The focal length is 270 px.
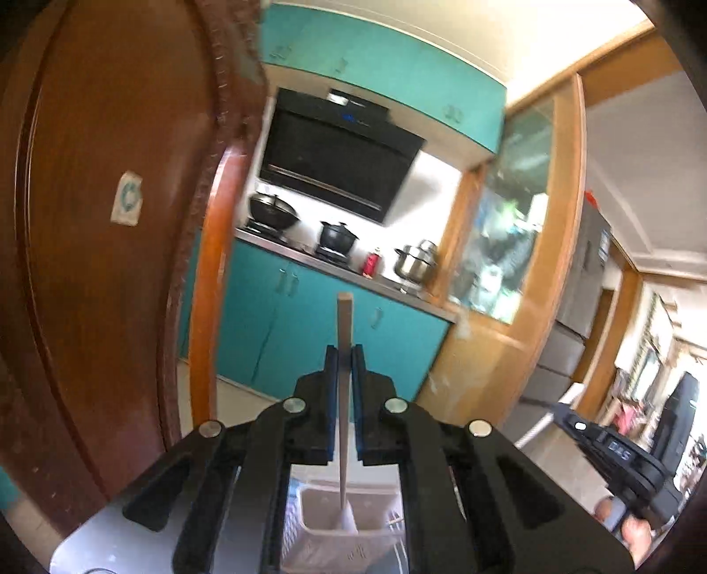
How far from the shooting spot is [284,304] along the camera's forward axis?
1.260m

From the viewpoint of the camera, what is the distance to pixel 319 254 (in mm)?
1467

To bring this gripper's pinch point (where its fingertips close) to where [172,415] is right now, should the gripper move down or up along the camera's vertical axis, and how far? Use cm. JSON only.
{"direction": "down", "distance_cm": 7.0}

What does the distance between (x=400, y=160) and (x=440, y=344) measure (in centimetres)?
106.0

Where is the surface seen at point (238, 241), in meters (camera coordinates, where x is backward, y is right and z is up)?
(-1.210, -0.487, 0.202)

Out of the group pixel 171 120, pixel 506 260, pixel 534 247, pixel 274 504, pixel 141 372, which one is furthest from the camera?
pixel 506 260

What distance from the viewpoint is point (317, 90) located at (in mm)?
1409

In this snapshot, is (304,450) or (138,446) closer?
(304,450)

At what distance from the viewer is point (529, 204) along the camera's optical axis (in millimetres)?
1002

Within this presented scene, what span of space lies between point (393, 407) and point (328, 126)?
1.604 meters

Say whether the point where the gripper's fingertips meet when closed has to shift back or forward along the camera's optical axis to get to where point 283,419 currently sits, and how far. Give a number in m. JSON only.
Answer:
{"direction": "back", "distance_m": 0.059}

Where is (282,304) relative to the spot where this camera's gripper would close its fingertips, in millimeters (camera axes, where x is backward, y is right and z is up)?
(-1129, -279, -59)

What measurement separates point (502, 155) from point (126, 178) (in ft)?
6.001

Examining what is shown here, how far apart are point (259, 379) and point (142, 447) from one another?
1275 mm

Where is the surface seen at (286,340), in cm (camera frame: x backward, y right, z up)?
(-128.1, -26.8, -27.2)

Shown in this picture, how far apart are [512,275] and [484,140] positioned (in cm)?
90.3

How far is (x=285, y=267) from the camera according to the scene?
1242 mm

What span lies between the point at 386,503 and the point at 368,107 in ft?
5.788

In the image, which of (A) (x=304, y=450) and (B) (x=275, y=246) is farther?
(B) (x=275, y=246)

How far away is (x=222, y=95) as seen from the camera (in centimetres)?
15.1

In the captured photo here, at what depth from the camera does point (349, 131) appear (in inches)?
54.15

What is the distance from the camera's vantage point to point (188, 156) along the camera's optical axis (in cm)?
14.2

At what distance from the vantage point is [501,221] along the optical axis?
3.995 ft

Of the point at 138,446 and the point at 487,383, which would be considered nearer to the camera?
the point at 138,446

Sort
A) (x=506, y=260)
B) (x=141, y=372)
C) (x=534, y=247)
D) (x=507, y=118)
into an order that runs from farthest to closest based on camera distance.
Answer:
(x=507, y=118)
(x=506, y=260)
(x=534, y=247)
(x=141, y=372)

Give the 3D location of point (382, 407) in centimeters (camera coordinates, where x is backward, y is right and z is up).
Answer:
(-7.9, 1.3, -3.9)

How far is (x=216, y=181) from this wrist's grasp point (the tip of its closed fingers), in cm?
22.7
